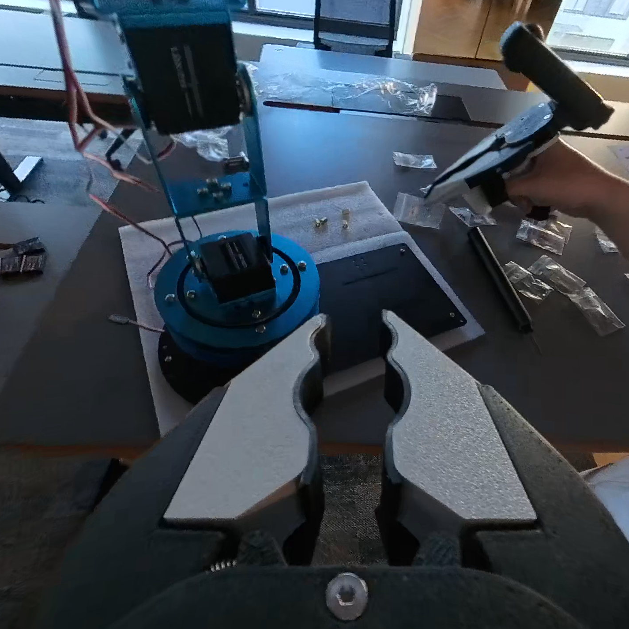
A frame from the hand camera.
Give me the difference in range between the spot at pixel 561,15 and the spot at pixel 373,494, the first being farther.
1788 mm
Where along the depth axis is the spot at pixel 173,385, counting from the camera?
305 mm
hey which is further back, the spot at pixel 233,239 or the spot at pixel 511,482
the spot at pixel 233,239
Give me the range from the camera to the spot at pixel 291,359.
106 mm
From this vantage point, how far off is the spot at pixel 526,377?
320 mm
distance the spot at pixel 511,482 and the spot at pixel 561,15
4366 mm
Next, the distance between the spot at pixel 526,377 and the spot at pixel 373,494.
1060 mm
